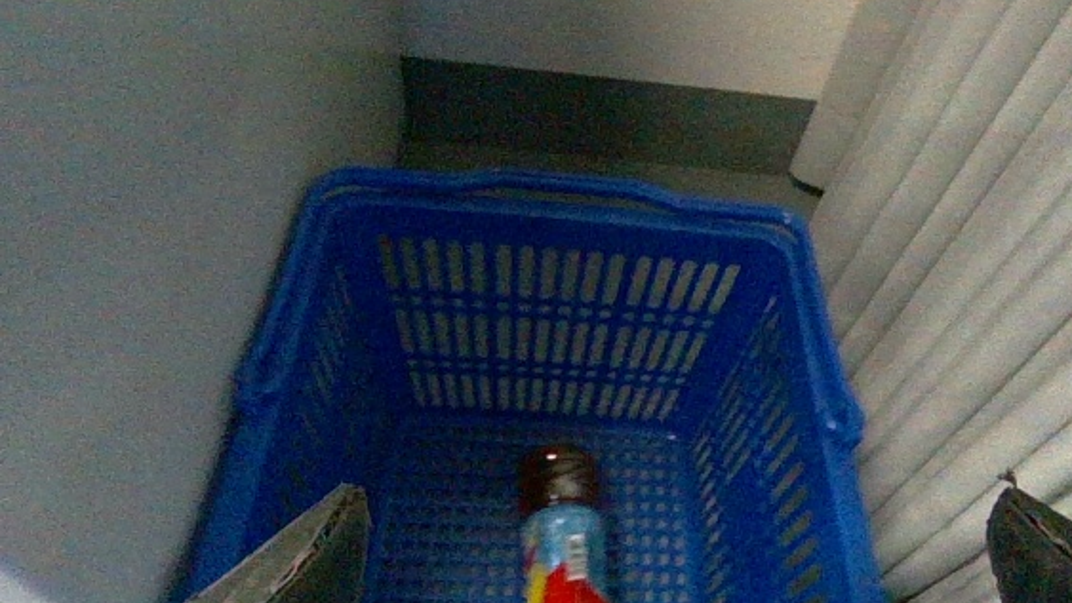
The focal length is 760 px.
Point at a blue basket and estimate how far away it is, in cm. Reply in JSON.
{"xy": [459, 322], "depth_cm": 56.3}
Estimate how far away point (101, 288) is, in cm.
27.3
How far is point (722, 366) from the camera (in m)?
0.582
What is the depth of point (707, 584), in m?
0.591
